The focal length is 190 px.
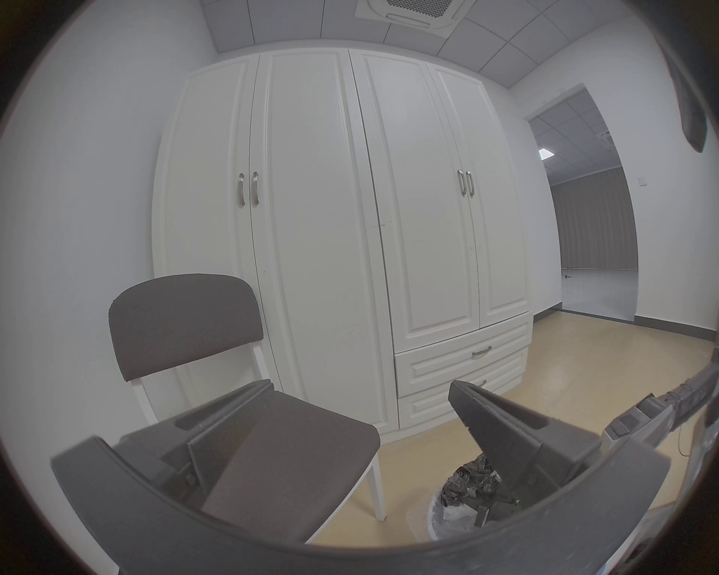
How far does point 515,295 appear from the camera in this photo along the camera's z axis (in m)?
0.765

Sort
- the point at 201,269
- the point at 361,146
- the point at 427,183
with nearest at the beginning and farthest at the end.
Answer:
the point at 201,269
the point at 361,146
the point at 427,183

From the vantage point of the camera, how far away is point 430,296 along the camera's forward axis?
0.669 m

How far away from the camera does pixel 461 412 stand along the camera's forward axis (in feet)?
0.246

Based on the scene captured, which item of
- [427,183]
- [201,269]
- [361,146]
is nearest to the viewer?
[201,269]

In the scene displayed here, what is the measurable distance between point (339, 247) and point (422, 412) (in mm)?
736

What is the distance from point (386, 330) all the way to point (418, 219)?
400mm

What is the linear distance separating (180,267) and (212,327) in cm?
28.9

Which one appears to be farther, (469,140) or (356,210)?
(469,140)

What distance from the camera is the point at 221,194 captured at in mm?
501

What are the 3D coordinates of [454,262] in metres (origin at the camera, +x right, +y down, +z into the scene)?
(0.355, -0.097, 0.678)

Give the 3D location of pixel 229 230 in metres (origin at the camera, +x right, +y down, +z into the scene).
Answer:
(-0.399, -0.177, 0.519)

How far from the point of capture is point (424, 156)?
62.3 cm

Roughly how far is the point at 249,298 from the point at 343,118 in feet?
2.241

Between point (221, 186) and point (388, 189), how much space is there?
1.814ft

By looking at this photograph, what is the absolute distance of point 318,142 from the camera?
547 mm

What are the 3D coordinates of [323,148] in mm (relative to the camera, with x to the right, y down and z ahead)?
(-117, -465, 553)

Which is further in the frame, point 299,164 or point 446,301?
point 446,301

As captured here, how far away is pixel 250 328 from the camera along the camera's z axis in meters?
0.493

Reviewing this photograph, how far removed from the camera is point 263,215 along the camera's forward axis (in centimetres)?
53.7

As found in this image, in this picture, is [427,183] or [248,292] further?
[427,183]

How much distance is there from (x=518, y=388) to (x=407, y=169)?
1.241 m

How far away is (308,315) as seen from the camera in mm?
589
